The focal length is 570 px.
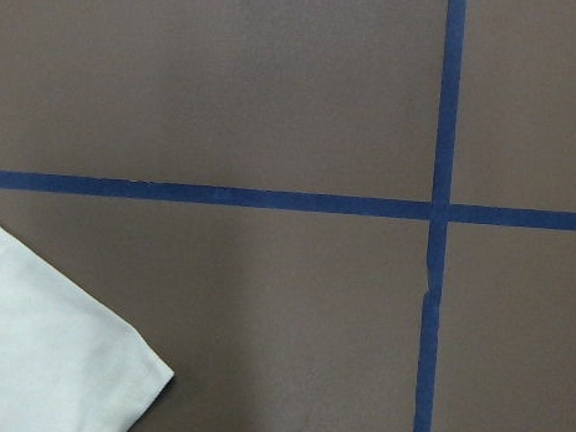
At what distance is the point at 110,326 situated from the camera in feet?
1.068

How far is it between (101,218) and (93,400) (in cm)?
10.2

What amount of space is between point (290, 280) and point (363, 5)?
0.158 metres

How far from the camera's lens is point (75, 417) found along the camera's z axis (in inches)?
12.90

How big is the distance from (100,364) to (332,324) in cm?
13.2

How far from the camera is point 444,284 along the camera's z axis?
325 mm

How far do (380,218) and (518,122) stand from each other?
0.304 feet

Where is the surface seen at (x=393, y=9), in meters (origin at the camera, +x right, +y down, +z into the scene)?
(0.058, -0.114, 0.312)

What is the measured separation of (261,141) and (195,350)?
0.124 meters

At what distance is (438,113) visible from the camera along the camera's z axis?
0.317m

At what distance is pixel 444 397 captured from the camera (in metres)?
0.330

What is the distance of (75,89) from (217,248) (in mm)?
119

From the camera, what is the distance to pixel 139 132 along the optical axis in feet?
1.048

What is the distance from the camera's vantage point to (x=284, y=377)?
1.085 ft

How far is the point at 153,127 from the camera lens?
0.319 metres

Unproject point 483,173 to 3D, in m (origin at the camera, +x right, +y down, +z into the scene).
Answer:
(0.108, -0.024, 0.319)

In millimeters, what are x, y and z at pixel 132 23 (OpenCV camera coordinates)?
(-87, -107, 315)

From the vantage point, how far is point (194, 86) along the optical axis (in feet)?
1.041
